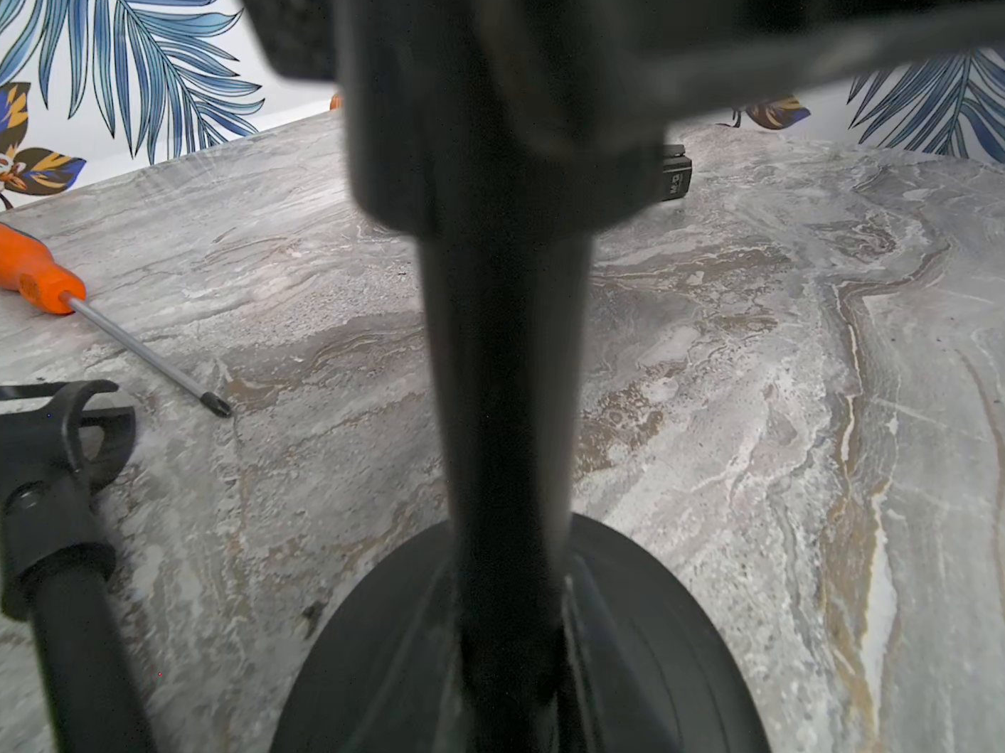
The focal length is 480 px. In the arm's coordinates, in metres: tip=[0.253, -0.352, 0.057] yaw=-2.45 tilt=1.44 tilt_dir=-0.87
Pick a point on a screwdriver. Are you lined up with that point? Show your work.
Screwdriver: pixel (11, 259)
Going straight down, the gripper lands at: (524, 695)
Error right in the image ≈ -0.279 m
Error up in the image ≈ 0.183 m
Image right, in the arm's axes = (cos(yaw), sin(yaw)) = (cos(-2.45), sin(-2.45)) = (-0.770, -0.638)
Image up, in the arm's axes = (-sin(yaw), cos(yaw)) = (0.638, -0.770)
Move = error right × image right + error up × image up = -0.279 × (-0.770, -0.638) + 0.183 × (0.638, -0.770) = (0.332, 0.037) m
Target = tip + move = (0.253, -0.352) + (0.332, 0.037) = (0.585, -0.315) m
Length of the move = √(0.332² + 0.037²) = 0.334 m
Lined up (within 0.02 m)? 0.334 ≥ 0.02, so no
